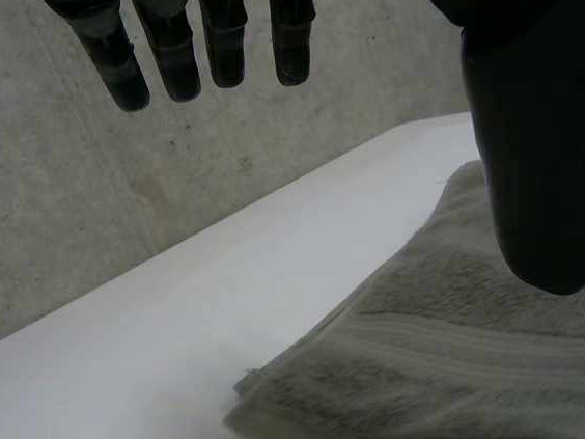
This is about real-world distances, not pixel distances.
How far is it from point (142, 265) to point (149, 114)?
0.772 feet

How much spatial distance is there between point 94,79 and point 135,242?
248 millimetres

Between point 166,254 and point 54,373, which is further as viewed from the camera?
point 166,254

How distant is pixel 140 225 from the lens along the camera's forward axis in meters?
0.643

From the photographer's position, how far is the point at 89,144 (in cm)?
59.5

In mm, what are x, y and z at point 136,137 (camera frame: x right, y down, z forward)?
(-241, -127, 633)

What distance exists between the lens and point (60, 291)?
1.910ft

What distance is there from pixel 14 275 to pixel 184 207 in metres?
0.252

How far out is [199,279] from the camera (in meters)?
0.513

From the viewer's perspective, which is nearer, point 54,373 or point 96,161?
point 54,373

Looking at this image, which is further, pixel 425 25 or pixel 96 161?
pixel 425 25

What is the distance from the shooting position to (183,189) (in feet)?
2.234

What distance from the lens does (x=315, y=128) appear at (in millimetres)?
838

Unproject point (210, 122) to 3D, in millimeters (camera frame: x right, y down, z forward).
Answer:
(-142, -166, 702)

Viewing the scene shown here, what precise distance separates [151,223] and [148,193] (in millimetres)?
48

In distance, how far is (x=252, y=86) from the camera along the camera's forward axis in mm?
746

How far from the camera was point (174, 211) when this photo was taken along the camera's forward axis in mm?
674
